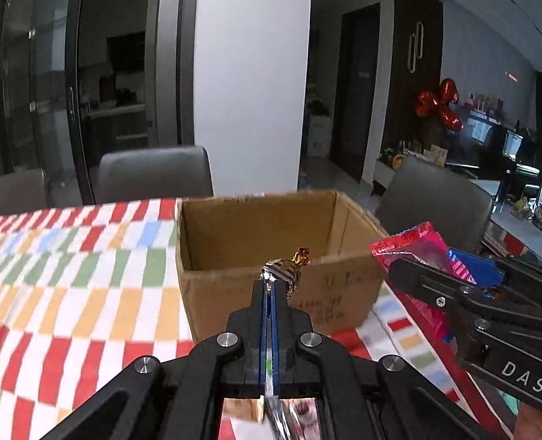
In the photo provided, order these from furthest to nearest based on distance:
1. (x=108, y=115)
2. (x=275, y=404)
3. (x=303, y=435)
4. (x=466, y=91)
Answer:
1. (x=108, y=115)
2. (x=466, y=91)
3. (x=275, y=404)
4. (x=303, y=435)

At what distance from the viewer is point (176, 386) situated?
2.48 inches

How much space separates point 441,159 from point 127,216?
277.1cm

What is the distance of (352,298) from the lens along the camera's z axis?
0.294 meters

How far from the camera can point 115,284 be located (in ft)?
1.282

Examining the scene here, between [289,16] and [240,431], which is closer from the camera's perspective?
[240,431]

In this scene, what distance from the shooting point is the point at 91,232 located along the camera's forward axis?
51.7 centimetres

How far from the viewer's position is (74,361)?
248mm

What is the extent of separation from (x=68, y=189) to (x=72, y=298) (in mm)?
1529

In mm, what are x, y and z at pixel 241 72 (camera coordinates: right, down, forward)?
(-152, -760, 1212)

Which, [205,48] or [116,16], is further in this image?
[116,16]

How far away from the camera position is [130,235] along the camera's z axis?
52.1 centimetres

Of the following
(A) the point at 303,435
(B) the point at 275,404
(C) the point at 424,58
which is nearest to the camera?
(A) the point at 303,435

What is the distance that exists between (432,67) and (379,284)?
2.808 m

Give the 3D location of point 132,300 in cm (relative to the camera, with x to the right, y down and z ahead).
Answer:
(-22.0, 12.8, 36.5)

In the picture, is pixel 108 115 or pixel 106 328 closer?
pixel 106 328

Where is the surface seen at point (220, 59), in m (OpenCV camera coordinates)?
(-0.253, -0.815, 1.150)

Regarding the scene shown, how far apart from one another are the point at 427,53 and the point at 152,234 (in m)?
2.838

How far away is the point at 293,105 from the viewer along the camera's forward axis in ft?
4.455

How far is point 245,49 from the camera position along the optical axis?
114.9 centimetres

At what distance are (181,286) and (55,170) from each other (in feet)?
5.848

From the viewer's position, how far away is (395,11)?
169.7 centimetres

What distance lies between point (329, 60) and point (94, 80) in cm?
332.5
